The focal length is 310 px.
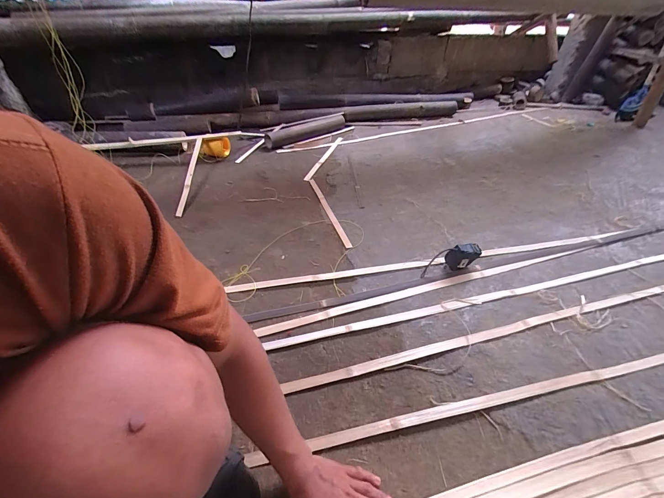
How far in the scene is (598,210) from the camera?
113.9cm

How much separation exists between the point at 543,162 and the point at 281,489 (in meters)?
1.65

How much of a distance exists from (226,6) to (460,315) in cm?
164.3

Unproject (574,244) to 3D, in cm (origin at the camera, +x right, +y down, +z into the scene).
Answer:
(78.1, -1.5, 99.2)

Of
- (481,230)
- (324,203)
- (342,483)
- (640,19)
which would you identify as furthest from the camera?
(640,19)

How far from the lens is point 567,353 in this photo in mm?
700

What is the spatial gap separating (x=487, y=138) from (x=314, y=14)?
1036 millimetres

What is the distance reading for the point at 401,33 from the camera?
1.80m

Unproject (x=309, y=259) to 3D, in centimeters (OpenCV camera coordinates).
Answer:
(-6.7, 3.2, 91.8)

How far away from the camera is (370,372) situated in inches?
25.48

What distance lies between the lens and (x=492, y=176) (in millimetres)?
1331

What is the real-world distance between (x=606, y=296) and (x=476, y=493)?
659 mm

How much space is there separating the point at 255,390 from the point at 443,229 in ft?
2.78

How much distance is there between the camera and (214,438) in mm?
190

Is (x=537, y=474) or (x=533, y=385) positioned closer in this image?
(x=537, y=474)

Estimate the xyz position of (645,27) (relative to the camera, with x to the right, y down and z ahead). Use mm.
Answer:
(1698, -1200, 1673)

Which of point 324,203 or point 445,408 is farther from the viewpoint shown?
point 324,203

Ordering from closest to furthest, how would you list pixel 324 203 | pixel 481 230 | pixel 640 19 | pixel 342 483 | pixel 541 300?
pixel 342 483
pixel 541 300
pixel 481 230
pixel 324 203
pixel 640 19

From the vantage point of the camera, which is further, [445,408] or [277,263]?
[277,263]

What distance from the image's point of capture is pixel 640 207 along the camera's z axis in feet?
3.85

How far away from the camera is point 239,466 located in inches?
18.92

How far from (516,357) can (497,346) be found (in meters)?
0.04

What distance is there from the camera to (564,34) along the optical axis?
1941 mm
